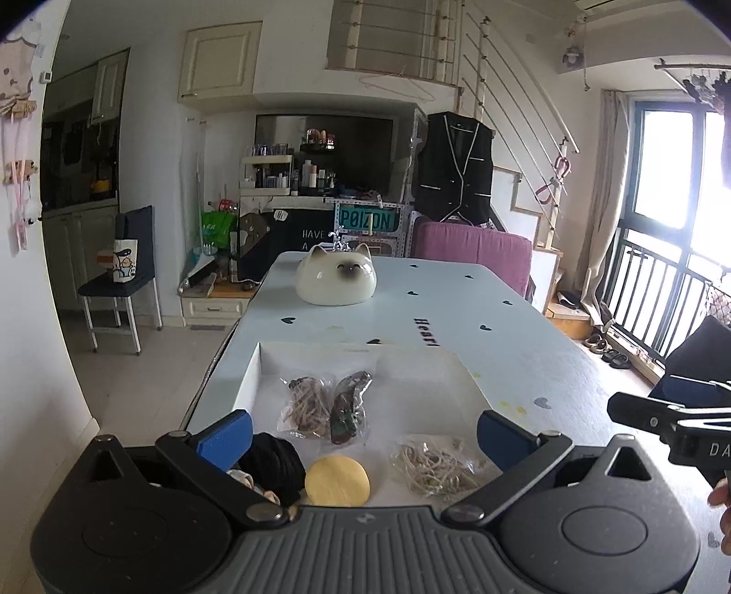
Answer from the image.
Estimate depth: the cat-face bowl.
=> 675 millimetres.
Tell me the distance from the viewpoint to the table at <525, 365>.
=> 544 millimetres.
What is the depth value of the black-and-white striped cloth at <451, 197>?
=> This photo doesn't show any black-and-white striped cloth.
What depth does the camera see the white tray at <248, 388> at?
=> 378 millimetres.
